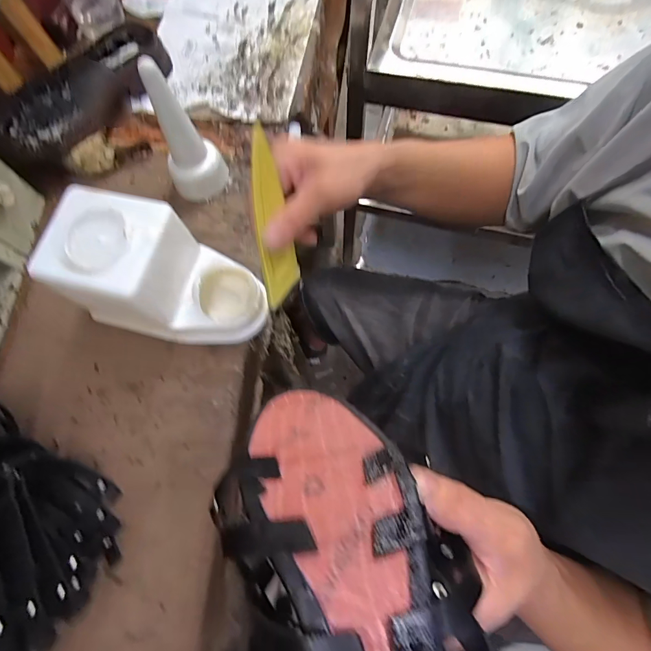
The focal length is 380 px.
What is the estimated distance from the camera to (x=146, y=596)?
13.33 inches

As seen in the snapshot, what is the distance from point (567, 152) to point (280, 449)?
12.56 inches

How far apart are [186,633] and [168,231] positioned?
14.65 inches

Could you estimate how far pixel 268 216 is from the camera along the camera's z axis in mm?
280

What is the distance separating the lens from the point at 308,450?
8.02 inches

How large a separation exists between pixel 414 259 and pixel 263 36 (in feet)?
2.000

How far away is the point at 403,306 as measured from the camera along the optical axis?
589mm

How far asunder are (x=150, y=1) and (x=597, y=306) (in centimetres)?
75.1

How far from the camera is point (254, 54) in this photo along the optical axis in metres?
0.545

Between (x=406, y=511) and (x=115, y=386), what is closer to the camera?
(x=406, y=511)

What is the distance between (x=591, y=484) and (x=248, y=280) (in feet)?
1.139

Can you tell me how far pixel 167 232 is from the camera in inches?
13.55

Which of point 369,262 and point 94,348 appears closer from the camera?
point 94,348

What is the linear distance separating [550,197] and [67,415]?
524 millimetres

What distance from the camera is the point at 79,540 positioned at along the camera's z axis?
34.3 cm

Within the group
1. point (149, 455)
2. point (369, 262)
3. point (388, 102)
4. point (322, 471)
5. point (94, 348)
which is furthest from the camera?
point (369, 262)

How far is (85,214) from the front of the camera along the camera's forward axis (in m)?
0.339

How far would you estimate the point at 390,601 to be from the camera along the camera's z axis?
151mm

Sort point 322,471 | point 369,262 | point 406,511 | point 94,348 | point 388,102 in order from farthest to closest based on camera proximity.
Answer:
1. point 369,262
2. point 388,102
3. point 94,348
4. point 322,471
5. point 406,511

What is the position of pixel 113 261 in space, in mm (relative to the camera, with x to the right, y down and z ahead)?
(-193, -57, 330)

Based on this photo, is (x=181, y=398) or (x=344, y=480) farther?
(x=181, y=398)

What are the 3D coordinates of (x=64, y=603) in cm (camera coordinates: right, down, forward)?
(-18.6, 19.7, 25.2)

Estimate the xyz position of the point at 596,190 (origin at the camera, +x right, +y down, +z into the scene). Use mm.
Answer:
(186, -93, 271)
